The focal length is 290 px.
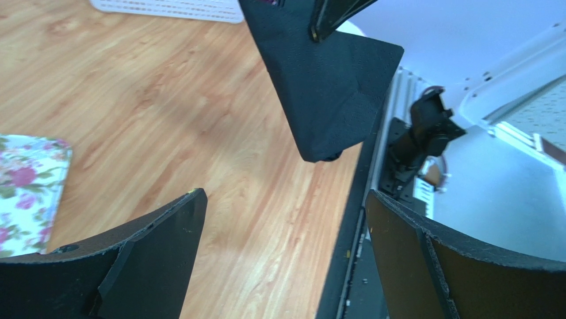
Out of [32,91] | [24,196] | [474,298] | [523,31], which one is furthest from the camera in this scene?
[523,31]

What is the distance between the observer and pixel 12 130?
36.3 cm

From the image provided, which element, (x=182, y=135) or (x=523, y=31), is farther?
(x=523, y=31)

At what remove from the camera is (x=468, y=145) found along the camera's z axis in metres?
0.683

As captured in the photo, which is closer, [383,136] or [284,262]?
[284,262]

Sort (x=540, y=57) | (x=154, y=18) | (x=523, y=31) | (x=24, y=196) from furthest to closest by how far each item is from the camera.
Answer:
1. (x=523, y=31)
2. (x=154, y=18)
3. (x=540, y=57)
4. (x=24, y=196)

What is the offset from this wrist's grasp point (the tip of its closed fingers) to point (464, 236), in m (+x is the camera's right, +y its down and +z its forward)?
(0.058, 0.005, -0.058)

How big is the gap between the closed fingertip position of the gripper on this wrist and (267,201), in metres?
0.291

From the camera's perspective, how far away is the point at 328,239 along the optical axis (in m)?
0.439

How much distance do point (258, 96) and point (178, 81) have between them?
14.2 centimetres

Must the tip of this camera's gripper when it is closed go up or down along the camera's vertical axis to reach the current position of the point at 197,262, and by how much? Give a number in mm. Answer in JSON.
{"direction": "down", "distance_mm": 107}

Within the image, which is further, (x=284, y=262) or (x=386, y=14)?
(x=386, y=14)

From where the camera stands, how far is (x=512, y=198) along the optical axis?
639 mm

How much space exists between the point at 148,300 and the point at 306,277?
337 mm

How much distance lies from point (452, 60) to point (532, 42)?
35.6 centimetres

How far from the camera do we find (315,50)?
7.87 inches

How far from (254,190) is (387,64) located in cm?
27.6

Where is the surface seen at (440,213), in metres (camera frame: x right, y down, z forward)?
(0.290, 0.097, 0.540)

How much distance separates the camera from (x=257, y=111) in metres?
0.518

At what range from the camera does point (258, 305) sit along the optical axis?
1.178 ft

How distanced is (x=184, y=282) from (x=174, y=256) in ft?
0.059

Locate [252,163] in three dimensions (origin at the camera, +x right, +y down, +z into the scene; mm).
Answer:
(-55, 1, 461)

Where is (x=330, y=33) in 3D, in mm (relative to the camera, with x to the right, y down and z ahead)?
(30, -89, 199)

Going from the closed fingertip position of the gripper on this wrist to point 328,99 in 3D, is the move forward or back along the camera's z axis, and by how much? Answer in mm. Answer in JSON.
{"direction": "forward", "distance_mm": 67}

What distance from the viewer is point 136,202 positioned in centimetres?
37.1

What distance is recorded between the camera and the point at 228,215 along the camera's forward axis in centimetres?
40.4

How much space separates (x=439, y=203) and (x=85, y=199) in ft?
1.910
